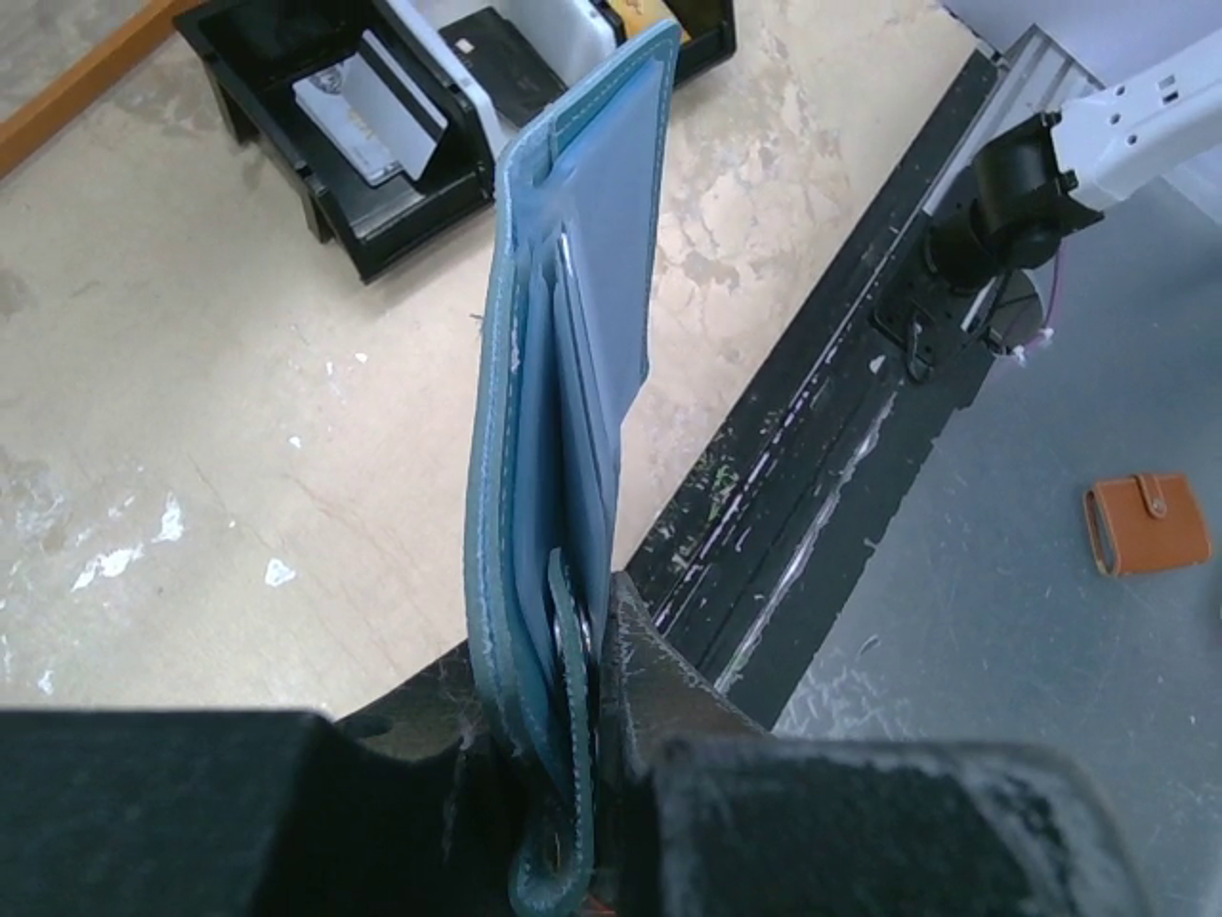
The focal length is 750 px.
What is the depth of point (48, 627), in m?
0.425
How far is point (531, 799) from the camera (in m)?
0.089
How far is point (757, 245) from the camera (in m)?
0.601
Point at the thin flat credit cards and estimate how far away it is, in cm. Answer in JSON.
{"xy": [348, 115], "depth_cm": 52.9}
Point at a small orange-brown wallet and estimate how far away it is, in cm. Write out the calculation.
Position in the image: (1148, 522)
Edge pixels: (1139, 474), (1155, 572)
Size in pixels = sqrt((1155 - 1139)**2 + (572 - 474)**2) = 99 px
Actual size ~ 8.1 cm
Depth = focal length * actual size / size in pixels = 750 * 8.1 / 99 = 61.4 cm
